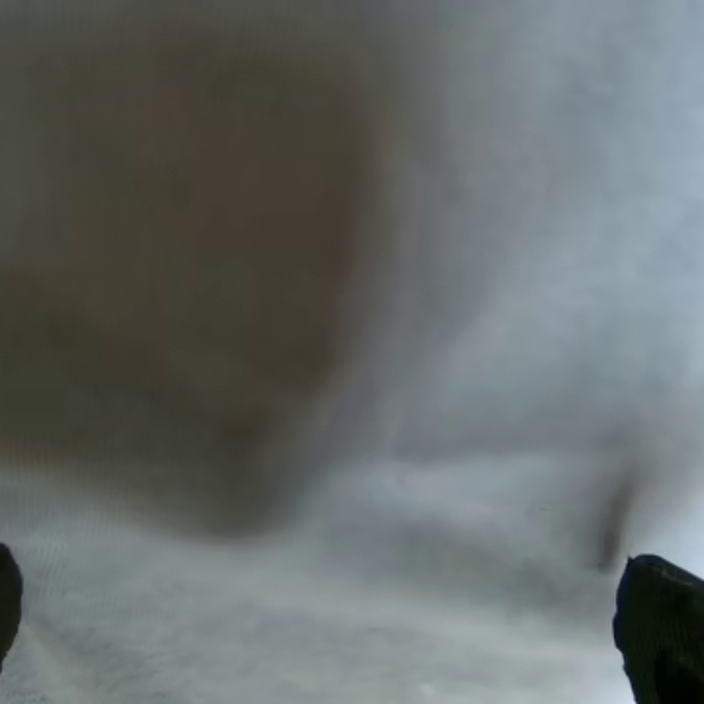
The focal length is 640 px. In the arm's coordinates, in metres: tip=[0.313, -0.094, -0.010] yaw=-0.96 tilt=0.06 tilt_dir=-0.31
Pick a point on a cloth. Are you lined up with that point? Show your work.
Cloth: pixel (331, 311)
Going straight down, the gripper lands at: (312, 570)
Error right in the picture ≈ 0.001 m
Error up in the picture ≈ 0.042 m
Picture right, in the arm's axes = (cos(yaw), sin(yaw)) = (cos(-0.96), sin(-0.96)) = (0.574, -0.819)
Picture up, in the arm's axes = (-sin(yaw), cos(yaw)) = (0.819, 0.574)
Move = error right × picture right + error up × picture up = 0.001 × (0.574, -0.819) + 0.042 × (0.819, 0.574) = (0.035, 0.023) m
New position = tip + move = (0.313, -0.094) + (0.035, 0.023) = (0.348, -0.071) m
Length of the move = √(0.035² + 0.023²) = 0.042 m
Lined up (within 0.02 m)? 0.042 ≥ 0.02, so no
